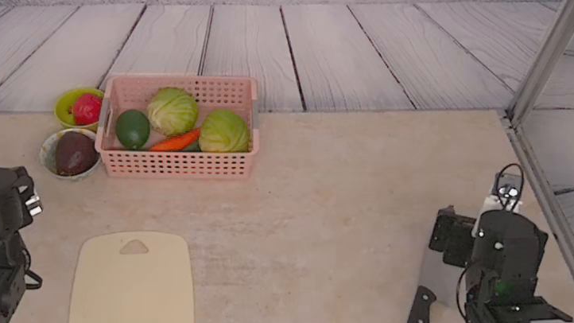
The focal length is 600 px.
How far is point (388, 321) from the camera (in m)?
0.933
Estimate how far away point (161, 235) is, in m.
1.048
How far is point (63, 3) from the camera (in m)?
1.080
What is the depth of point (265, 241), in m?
1.037
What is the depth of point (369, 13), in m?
1.091
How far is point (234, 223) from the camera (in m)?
1.067
